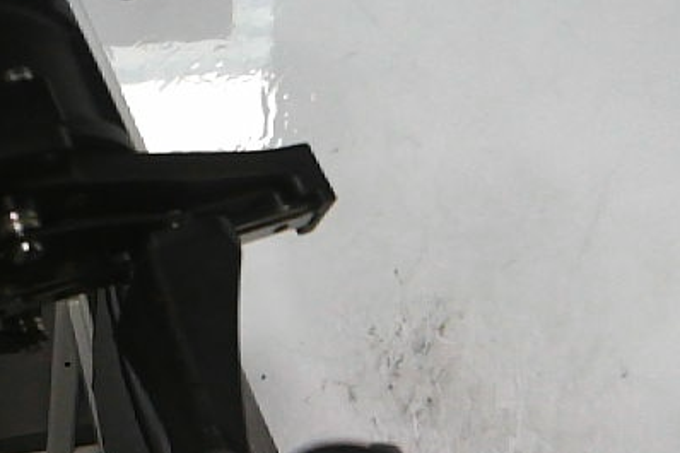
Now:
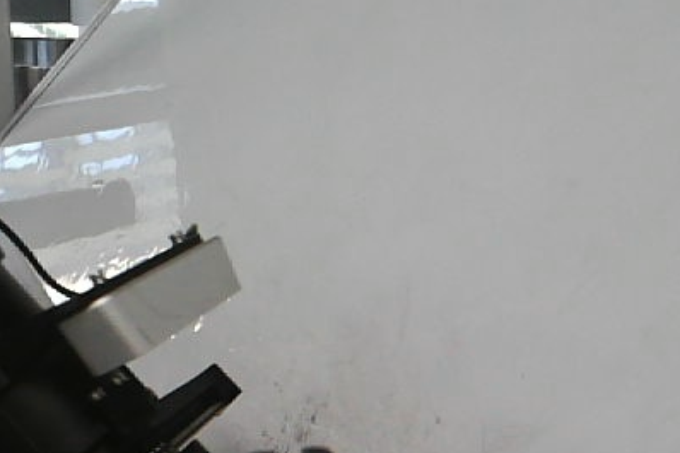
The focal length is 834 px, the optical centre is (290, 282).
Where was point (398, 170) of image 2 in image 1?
[617, 21]
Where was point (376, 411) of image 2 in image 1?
[533, 339]
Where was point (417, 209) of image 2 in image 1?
[637, 80]
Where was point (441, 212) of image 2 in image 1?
[674, 90]
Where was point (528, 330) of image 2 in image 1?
out of view
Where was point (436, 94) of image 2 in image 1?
out of view
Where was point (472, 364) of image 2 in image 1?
out of view
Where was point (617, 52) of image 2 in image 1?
out of view
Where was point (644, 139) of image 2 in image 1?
out of view
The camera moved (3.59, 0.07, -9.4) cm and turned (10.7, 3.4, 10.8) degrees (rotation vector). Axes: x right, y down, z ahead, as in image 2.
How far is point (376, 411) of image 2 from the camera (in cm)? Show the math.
Match in image 1: (533, 339)
Lens distortion: small
Corrected for the turn = (533, 339) rotated by (-10.7, -3.4, -10.8) degrees = (507, 453)
Shift in x = 507 − 376 = 131 px
Pixels from centre = 507 − 290 = 217 px
Depth = (focal length × move right − pixels from centre × move ahead) / shift = (834 × 3.59 − 217 × (-9.4)) / 131 = (2994.06 − (-2039.8)) / 131 = 5033.86 / 131 = 38.4 cm
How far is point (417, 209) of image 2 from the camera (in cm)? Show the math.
Match in image 1: (637, 80)
Lens distortion: small
Corrected for the turn = (637, 80) rotated by (-10.7, -3.4, -10.8) degrees = (543, 188)
Shift in x = 543 − 417 = 126 px
Pixels from centre = 543 − 290 = 253 px
Depth = (focal length × move right − pixels from centre × move ahead) / shift = (834 × 3.59 − 253 × (-9.4)) / 126 = (2994.06 − (-2378.2)) / 126 = 5372.26 / 126 = 42.6 cm
